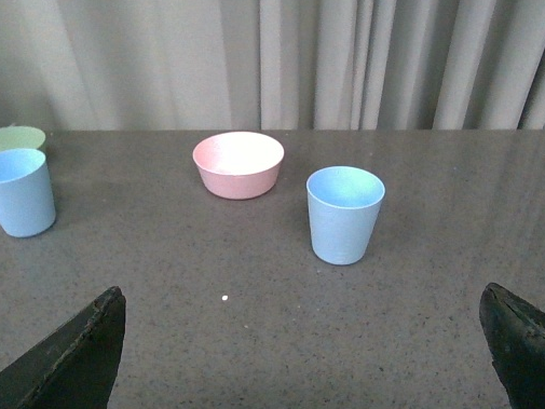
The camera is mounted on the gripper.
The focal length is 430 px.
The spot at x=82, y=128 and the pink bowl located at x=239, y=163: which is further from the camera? The more distant is the spot at x=82, y=128.
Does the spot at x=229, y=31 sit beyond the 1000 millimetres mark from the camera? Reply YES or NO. NO.
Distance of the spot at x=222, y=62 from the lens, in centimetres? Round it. The spot at x=222, y=62 sits about 69 centimetres away.
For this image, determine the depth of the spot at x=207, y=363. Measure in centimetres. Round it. About 36 centimetres.
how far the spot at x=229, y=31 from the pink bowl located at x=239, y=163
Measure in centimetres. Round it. About 21 centimetres, straight-line.
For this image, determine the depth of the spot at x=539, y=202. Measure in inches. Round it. Its depth is about 23 inches.
